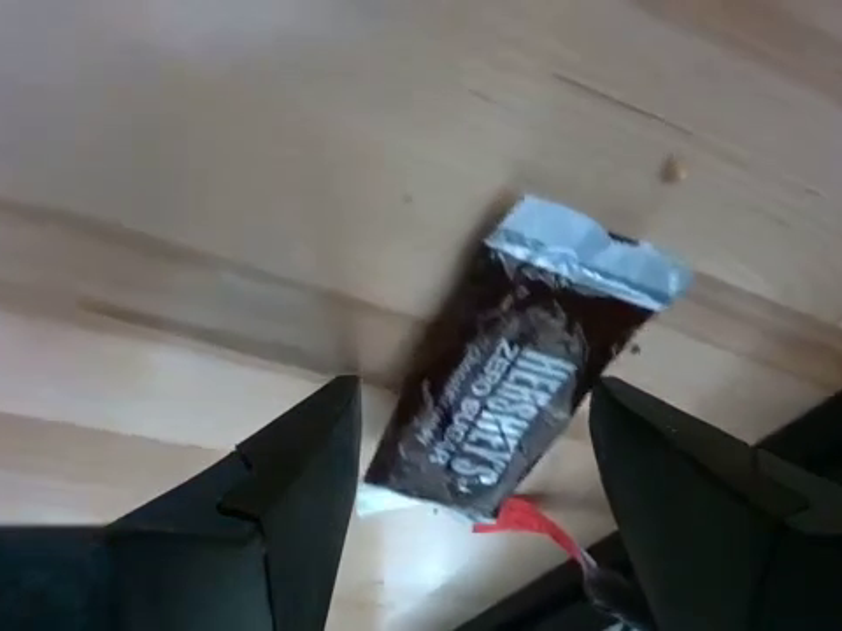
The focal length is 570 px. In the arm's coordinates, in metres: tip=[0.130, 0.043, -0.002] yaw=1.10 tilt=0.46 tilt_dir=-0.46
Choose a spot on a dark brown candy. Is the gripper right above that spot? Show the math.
Dark brown candy: pixel (521, 381)
Where the gripper would land: (492, 408)
Gap right in the image ≈ 0.004 m
Gap up in the image ≈ 0.011 m
Image right, in the arm's axes = (cos(yaw), sin(yaw)) = (cos(1.10), sin(1.10)) = (0.454, 0.891)
Image up, in the arm's axes = (-sin(yaw), cos(yaw)) = (-0.891, 0.454)
Move = gap right × image right + gap up × image up = 0.004 × (0.454, 0.891) + 0.011 × (-0.891, 0.454) = (-0.008, 0.009) m
Goal = tip + move = (0.130, 0.043) + (-0.008, 0.009) = (0.122, 0.052) m
Length of the move = √((-0.008)² + 0.009²) = 0.012 m
Lined up (within 0.02 m)? 0.012 < 0.02, so yes
